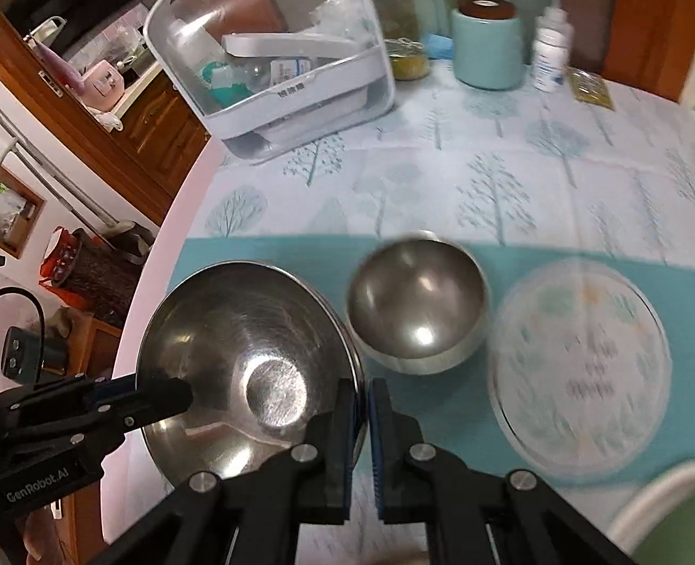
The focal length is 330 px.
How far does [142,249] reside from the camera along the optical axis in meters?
1.273

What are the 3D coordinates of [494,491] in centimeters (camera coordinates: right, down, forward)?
(3.5, 4.9, 6.1)

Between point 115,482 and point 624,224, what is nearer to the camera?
point 624,224

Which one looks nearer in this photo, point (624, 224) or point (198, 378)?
point (198, 378)

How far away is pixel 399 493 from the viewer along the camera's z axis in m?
0.064

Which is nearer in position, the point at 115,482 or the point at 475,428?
the point at 475,428

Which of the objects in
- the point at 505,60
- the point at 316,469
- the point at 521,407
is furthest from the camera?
the point at 505,60

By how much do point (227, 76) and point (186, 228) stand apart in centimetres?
22.5

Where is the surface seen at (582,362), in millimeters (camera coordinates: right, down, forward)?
(207, 67, 228)

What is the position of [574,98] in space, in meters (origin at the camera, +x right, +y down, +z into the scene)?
(0.343, -0.291, 0.354)

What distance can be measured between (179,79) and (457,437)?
0.466 metres

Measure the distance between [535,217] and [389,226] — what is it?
0.156m

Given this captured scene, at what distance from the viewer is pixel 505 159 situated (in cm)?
33.5

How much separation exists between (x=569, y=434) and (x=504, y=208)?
0.232 m

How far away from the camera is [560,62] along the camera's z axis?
0.317 metres

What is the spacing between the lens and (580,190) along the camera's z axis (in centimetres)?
29.4

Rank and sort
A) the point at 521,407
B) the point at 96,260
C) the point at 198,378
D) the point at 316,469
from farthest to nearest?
the point at 96,260, the point at 521,407, the point at 198,378, the point at 316,469

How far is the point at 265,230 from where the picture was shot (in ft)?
1.258

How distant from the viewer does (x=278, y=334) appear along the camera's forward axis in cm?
15.8

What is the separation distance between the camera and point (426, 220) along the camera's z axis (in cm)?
32.9

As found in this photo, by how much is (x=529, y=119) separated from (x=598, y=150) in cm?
10.4

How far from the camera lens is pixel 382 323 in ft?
0.853

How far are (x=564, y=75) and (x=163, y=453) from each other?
67.0 cm
